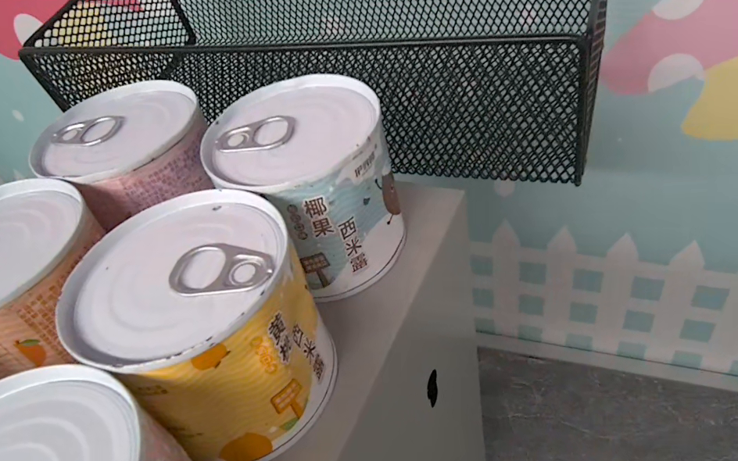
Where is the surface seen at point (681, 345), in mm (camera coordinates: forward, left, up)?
(551, -353, -122)

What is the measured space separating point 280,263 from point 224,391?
0.133 feet

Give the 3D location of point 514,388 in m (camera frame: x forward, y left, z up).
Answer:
(0.573, -0.167, -0.170)

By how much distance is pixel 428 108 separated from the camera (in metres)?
0.289

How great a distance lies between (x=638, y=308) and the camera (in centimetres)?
54.6

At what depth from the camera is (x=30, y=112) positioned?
2.438ft

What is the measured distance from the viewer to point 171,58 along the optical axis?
33.0 centimetres

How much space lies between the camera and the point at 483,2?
409mm

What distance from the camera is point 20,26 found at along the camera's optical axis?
0.652 m

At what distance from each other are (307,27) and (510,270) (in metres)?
0.311

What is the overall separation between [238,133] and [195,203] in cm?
4.3

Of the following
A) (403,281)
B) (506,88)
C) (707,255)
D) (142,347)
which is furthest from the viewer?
(707,255)

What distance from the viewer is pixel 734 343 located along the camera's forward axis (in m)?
0.521

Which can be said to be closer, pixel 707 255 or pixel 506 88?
pixel 506 88

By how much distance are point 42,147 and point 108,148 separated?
1.47 inches

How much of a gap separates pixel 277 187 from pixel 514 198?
1.231ft

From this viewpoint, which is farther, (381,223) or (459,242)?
(459,242)

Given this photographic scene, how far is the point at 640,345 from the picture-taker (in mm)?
575

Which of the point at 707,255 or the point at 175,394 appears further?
the point at 707,255

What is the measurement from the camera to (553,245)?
54.0 centimetres

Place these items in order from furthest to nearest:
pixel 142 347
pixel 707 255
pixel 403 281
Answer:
pixel 707 255, pixel 403 281, pixel 142 347

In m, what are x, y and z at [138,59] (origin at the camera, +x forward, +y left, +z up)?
(0.344, 0.135, 0.092)

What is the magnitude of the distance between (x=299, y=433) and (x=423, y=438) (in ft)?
0.337
